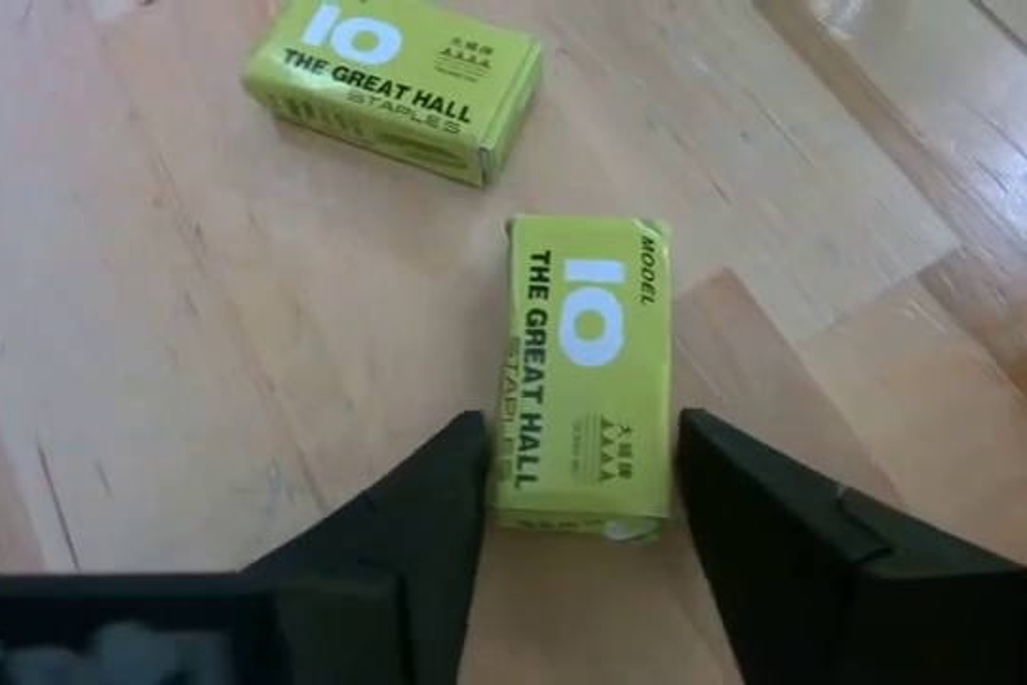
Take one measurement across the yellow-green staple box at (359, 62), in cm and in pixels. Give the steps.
True size ≈ 5.3 cm
Edge pixels: (268, 32), (521, 116)
Apparent size = √((521 − 268)² + (116 − 32)²) = 267 px
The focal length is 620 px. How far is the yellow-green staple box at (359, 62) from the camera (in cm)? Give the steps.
Distance from the camera = focal length × true size ÷ apparent size = 620 × 5.3 ÷ 267 = 12.3 cm
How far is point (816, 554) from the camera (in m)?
0.064
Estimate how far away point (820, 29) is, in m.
0.138
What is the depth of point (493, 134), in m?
0.116
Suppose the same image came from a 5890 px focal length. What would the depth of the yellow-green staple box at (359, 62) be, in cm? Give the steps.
Distance from the camera = focal length × true size ÷ apparent size = 5890 × 5.3 ÷ 267 = 116.9 cm
